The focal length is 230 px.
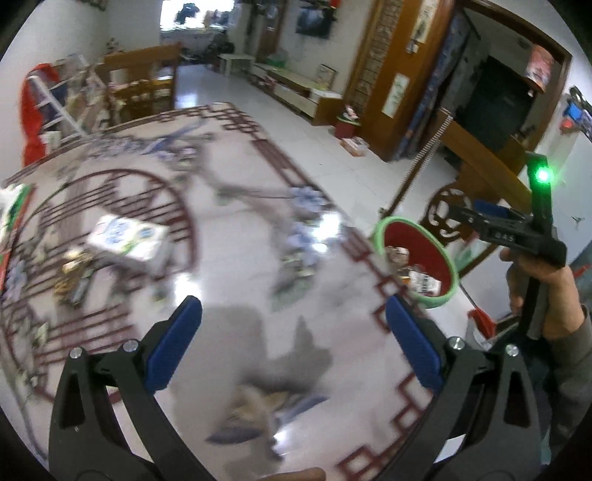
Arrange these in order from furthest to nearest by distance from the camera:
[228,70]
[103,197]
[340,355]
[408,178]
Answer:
[228,70] → [408,178] → [103,197] → [340,355]

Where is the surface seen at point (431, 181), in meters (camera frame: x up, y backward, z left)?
(0.605, -2.294, -1.615)

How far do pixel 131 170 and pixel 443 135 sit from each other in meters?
0.82

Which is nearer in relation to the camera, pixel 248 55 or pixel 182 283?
pixel 182 283

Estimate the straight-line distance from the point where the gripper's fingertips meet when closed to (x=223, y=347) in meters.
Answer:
0.14

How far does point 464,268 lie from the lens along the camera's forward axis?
56.9 cm

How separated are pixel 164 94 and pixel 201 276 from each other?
1.97 metres

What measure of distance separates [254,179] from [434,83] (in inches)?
93.58

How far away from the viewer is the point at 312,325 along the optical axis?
0.827ft

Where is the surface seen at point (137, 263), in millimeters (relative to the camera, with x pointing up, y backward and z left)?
(-37, -221, 186)

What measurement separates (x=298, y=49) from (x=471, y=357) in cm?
379.1

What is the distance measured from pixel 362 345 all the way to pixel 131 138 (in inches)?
25.19

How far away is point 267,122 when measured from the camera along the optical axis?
90.31 inches

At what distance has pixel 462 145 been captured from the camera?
20.06 inches

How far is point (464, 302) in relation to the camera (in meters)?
1.26

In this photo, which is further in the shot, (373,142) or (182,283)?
(373,142)

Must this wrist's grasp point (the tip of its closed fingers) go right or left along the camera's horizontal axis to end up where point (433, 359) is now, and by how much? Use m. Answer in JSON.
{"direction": "right", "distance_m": 0.051}

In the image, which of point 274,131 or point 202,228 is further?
point 274,131

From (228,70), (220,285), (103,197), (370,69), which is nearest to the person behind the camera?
(220,285)

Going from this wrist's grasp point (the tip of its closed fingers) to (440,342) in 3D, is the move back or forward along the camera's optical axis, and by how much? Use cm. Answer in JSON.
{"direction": "back", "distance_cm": 6.3}

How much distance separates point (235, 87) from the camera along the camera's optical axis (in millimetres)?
3064

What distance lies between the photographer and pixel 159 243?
23.6 cm

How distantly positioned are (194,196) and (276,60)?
375.0 cm

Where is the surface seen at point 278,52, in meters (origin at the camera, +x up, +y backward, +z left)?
(3.028, -2.959, 0.261)

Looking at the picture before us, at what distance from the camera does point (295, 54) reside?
2.71 meters

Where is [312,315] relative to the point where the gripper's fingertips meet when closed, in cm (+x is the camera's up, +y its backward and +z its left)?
(-6.5, -13.0, -2.2)

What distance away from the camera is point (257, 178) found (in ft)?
1.32
